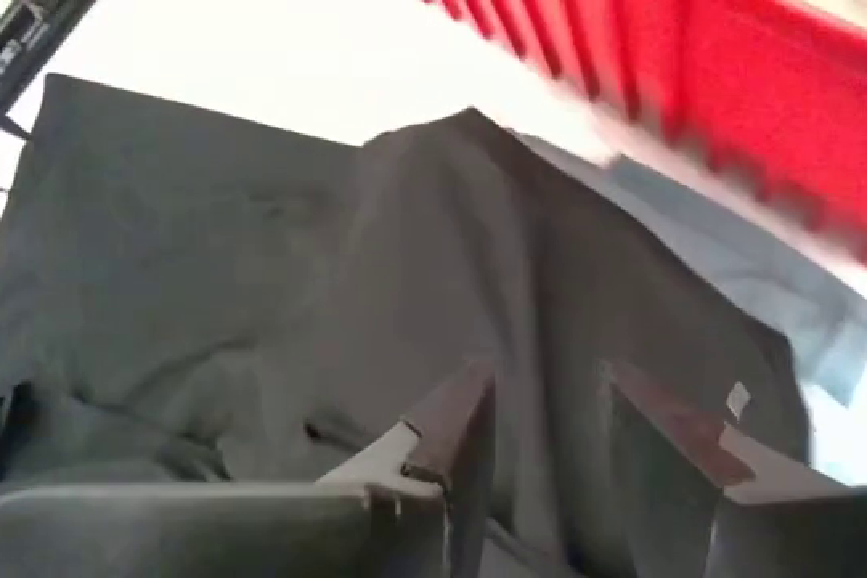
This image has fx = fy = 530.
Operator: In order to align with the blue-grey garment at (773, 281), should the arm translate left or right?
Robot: right
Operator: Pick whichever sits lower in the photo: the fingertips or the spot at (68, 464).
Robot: the spot at (68, 464)
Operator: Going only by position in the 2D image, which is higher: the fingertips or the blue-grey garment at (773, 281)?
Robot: the blue-grey garment at (773, 281)
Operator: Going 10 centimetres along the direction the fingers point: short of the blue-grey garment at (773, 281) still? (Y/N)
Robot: Y
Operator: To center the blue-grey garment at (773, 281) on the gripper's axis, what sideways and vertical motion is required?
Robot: right: 15.0 centimetres / down: 4.7 centimetres
